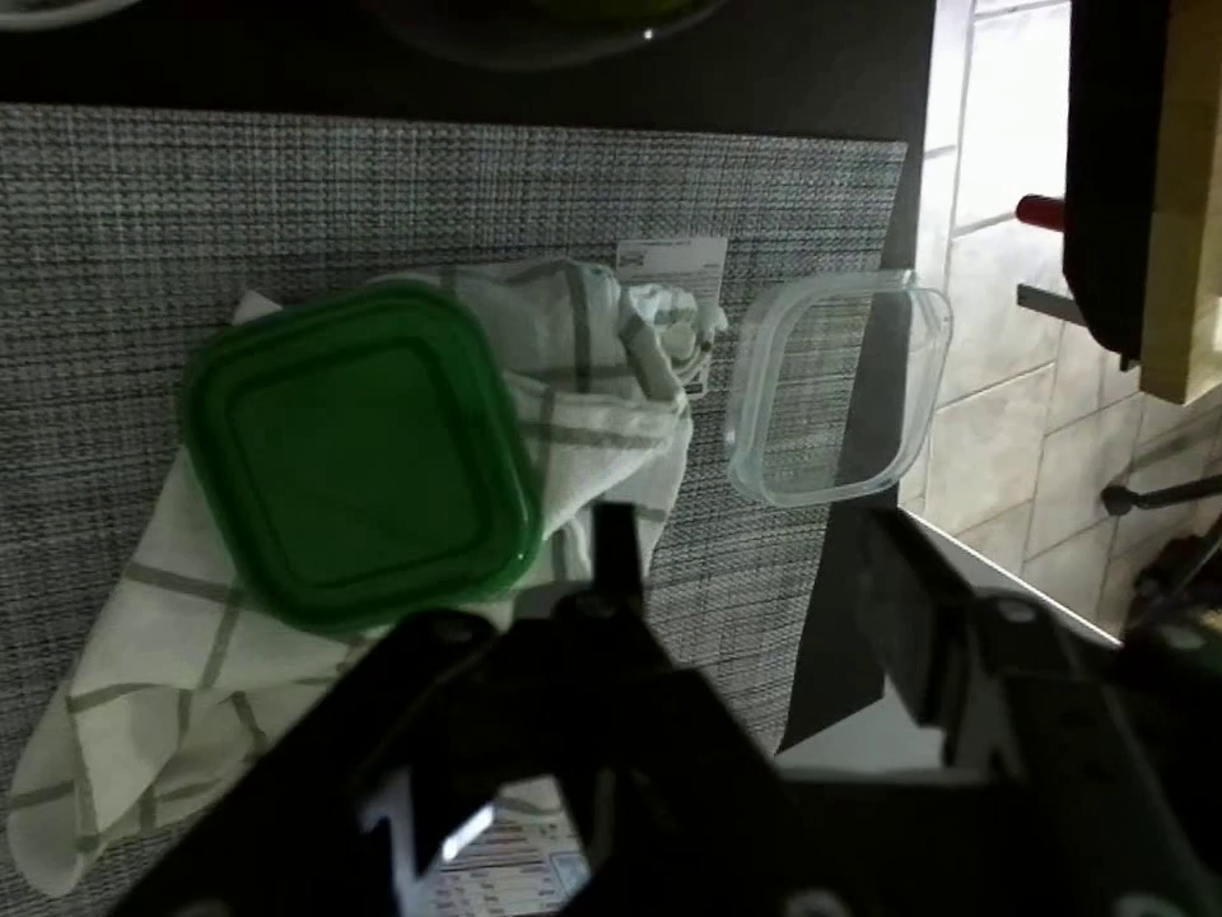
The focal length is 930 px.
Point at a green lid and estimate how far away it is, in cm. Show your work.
Location: (360, 452)
Endpoints: (212, 512), (515, 409)
Span in the image = √((515 − 212)² + (512 − 409)²) = 320 px
Physical span ≈ 7.9 cm
Distance from the camera = focal length × physical span / span in the image = 930 × 7.9 / 320 = 23.0 cm
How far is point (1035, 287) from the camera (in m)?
1.57
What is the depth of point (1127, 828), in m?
0.08
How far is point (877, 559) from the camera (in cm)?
15.9
